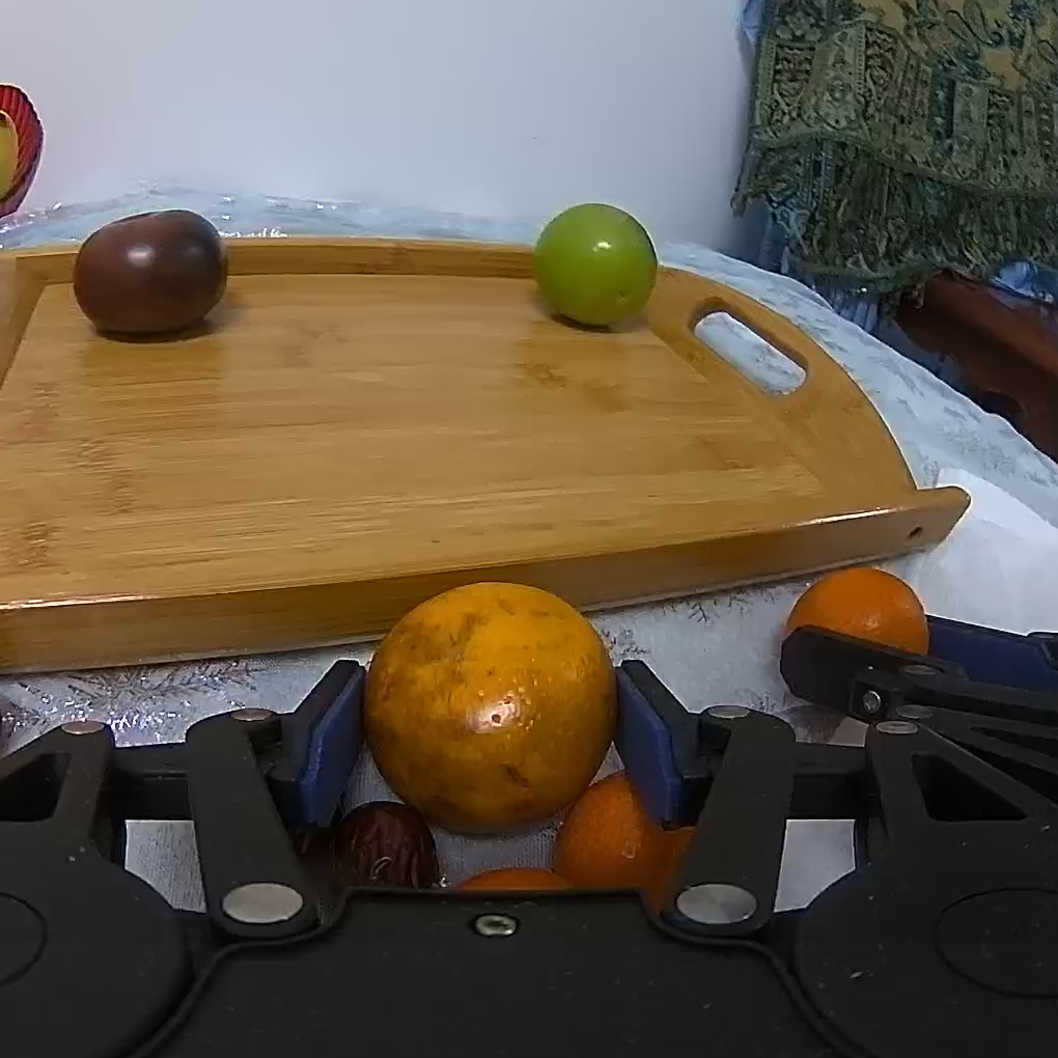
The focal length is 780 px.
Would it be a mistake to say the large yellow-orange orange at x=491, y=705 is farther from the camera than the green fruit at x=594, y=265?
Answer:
yes
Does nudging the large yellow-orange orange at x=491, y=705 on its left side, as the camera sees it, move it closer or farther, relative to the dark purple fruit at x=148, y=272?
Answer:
farther
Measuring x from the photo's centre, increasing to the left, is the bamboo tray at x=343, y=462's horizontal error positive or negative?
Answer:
positive
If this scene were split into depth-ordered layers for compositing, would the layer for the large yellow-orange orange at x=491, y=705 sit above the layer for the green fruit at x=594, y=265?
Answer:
yes
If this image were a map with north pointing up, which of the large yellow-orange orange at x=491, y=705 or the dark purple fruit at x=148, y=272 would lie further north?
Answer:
the dark purple fruit
